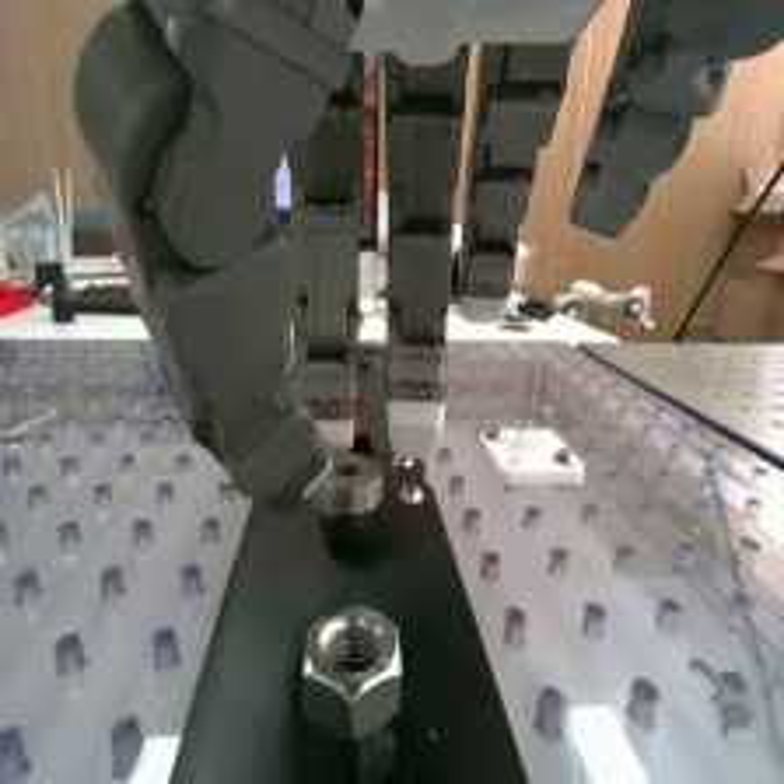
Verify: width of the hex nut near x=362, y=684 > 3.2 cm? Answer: no
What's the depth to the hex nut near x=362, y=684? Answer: 8.4 cm
